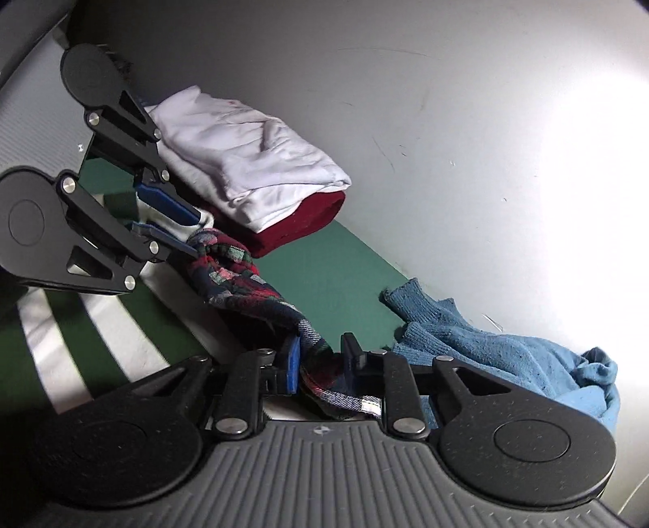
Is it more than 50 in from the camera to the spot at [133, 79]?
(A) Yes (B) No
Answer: (B)
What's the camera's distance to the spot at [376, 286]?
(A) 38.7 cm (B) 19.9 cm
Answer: (A)
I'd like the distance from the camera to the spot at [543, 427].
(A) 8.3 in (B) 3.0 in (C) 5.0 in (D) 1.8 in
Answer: (D)
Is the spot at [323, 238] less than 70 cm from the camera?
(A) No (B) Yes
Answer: (B)
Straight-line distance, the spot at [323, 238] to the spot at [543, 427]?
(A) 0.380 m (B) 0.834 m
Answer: (A)
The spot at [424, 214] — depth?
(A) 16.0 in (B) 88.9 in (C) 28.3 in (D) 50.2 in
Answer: (A)
